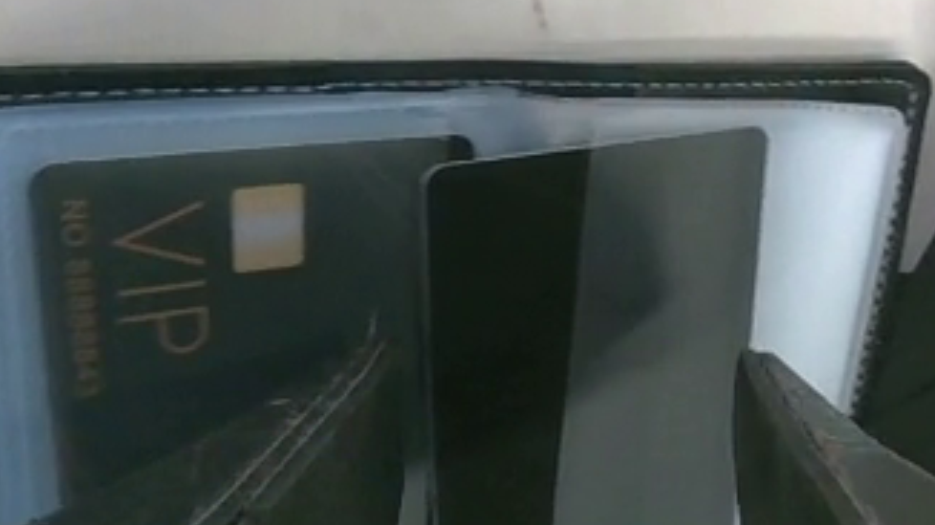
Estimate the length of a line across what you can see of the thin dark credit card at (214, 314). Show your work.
Physical span ≈ 4.5 cm
Endpoints: (48, 332), (416, 293)
Span in pixels = sqrt((416 - 48)^2 + (332 - 293)^2) = 370 px
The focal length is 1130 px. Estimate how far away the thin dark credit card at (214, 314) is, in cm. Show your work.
Depth = focal length * physical span / span in pixels = 1130 * 4.5 / 370 = 13.7 cm
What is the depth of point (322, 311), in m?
0.147
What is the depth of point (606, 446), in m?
0.179
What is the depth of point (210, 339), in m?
0.140
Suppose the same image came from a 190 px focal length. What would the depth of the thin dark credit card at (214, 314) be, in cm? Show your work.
Depth = focal length * physical span / span in pixels = 190 * 4.5 / 370 = 2.3 cm
